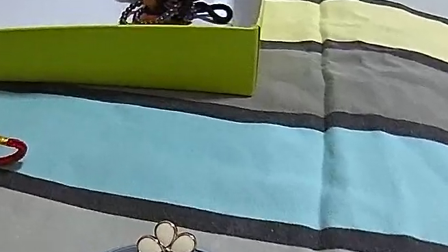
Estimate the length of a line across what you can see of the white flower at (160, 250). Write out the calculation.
Actual size ≈ 1.6 cm
Edges: (137, 250), (194, 250)
Apparent size = 194 − 137 = 57 px
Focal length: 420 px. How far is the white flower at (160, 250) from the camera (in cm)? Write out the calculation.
Distance = focal length × actual size ÷ apparent size = 420 × 1.6 ÷ 57 = 11.8 cm
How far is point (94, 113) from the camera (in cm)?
17.4
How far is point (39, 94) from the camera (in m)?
0.185
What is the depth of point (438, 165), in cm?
14.1
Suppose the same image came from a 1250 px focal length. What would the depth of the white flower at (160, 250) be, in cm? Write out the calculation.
Distance = focal length × actual size ÷ apparent size = 1250 × 1.6 ÷ 57 = 35.1 cm
